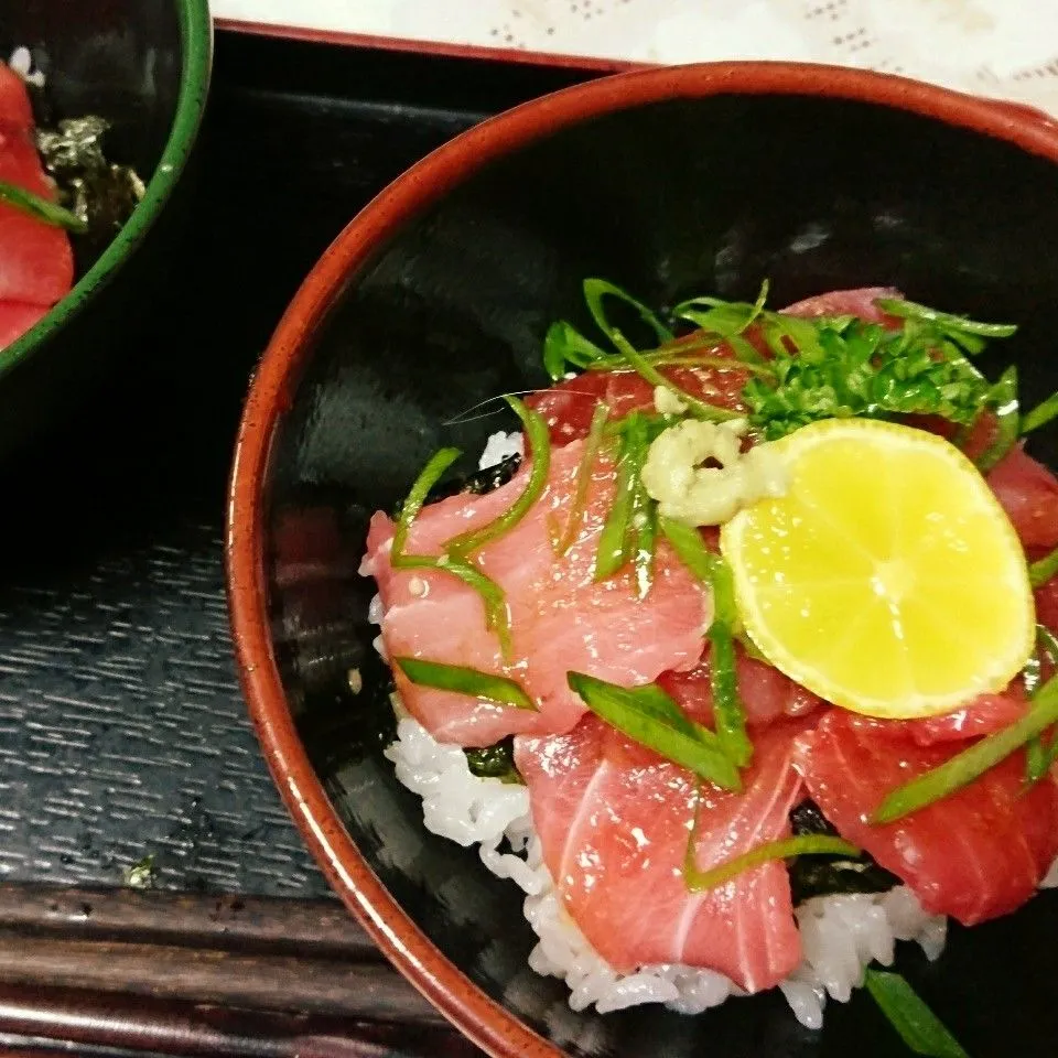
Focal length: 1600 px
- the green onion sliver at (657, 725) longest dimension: 28 mm
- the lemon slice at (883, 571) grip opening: 47 mm
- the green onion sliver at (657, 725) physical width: 7 mm
